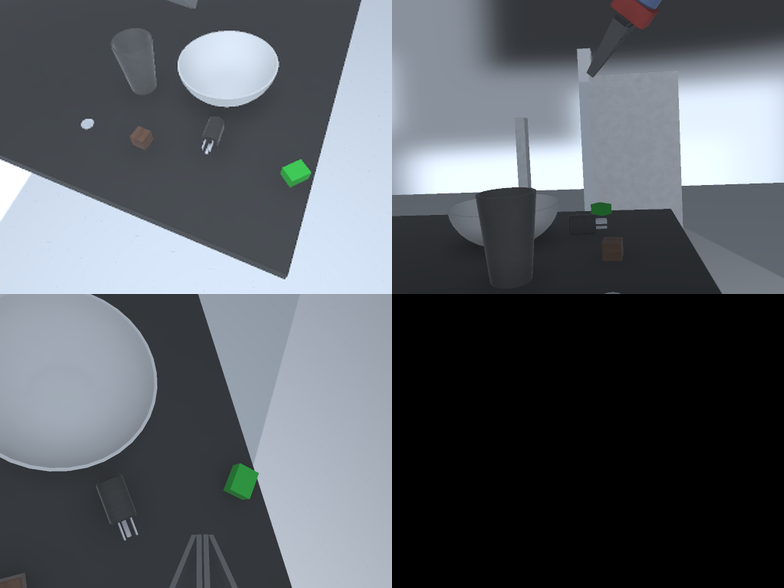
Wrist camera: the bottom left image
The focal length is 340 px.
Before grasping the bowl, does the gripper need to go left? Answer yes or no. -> yes
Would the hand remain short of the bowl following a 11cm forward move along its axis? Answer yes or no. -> yes
